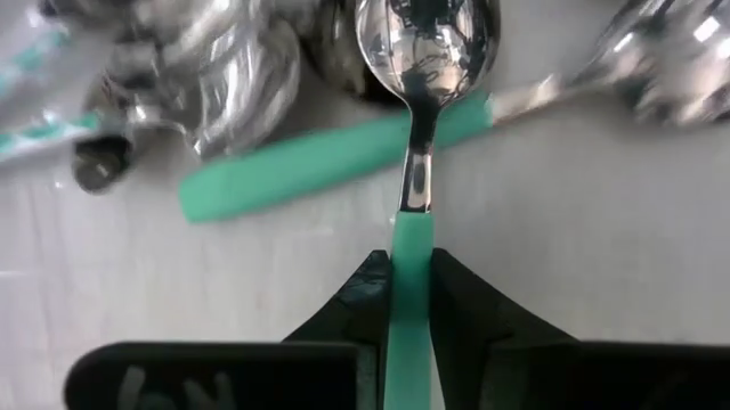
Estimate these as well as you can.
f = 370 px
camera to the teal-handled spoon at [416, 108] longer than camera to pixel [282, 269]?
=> No
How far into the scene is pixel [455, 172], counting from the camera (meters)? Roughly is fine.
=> About 0.12 m
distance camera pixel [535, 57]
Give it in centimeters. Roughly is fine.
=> About 11 cm
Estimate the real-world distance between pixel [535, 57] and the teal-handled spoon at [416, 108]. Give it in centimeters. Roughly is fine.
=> About 4 cm
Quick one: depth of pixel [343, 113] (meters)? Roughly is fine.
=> About 0.12 m
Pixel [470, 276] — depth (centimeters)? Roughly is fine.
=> About 9 cm
